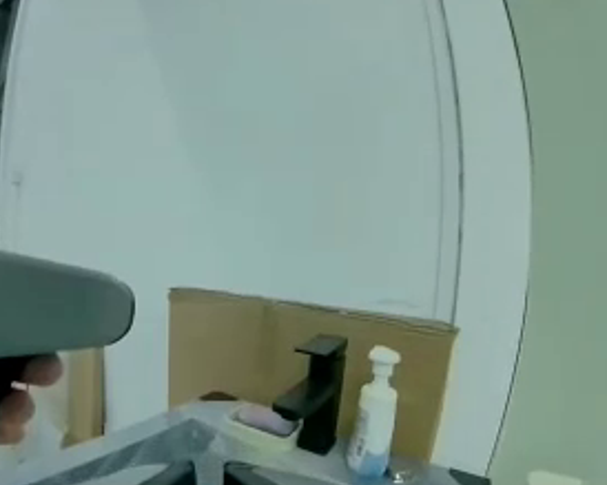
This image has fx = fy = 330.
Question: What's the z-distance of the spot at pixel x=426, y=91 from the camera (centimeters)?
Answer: About 54.9 cm.

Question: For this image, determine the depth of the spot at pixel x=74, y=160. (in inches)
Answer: About 41.1 in.

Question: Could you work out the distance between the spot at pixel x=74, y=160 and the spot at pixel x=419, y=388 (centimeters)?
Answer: About 128.3 cm.

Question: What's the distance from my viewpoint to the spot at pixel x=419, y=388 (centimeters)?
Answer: About 47.8 cm.

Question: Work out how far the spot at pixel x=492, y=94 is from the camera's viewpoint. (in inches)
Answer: About 18.7 in.

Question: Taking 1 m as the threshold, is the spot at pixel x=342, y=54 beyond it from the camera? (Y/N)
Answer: N.

